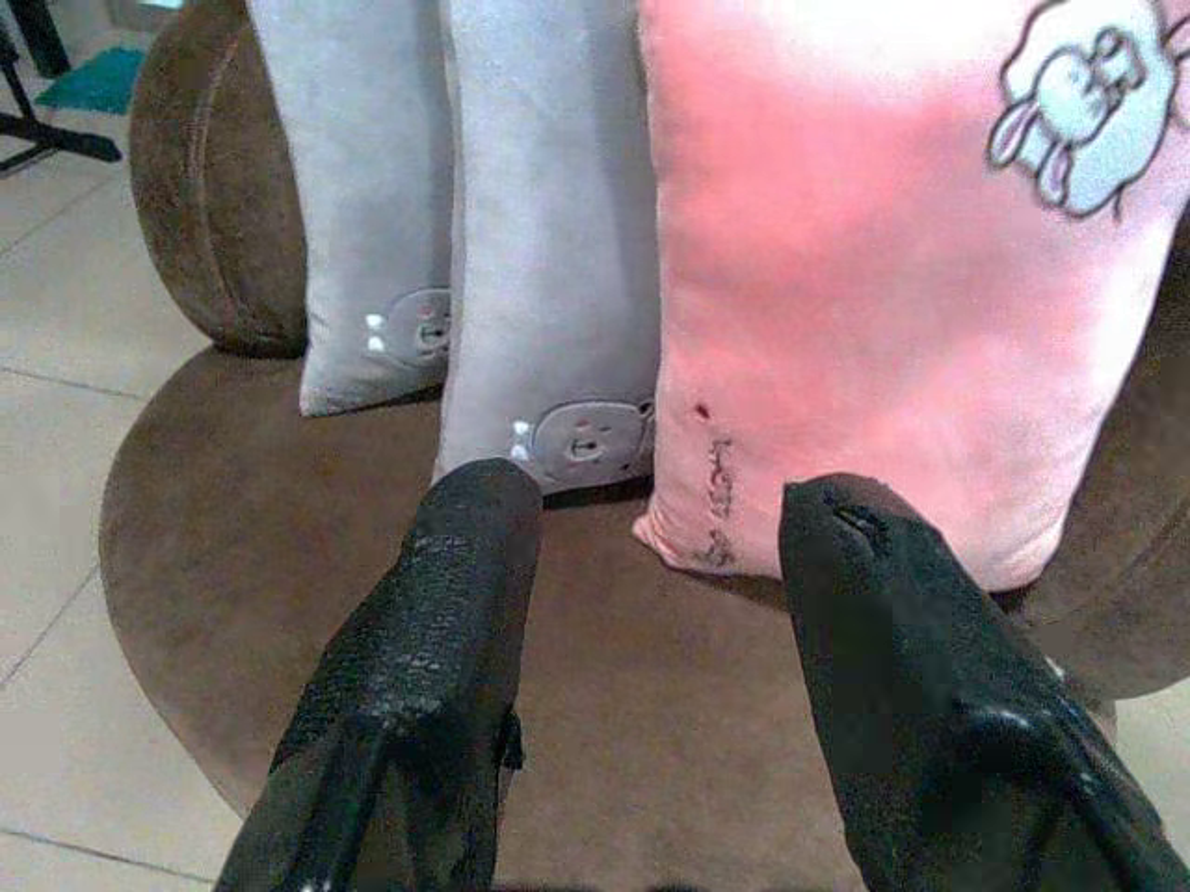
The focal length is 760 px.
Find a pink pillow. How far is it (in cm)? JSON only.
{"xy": [923, 196], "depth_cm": 32.0}
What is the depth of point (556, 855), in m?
0.418
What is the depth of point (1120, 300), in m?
0.350
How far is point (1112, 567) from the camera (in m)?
0.467
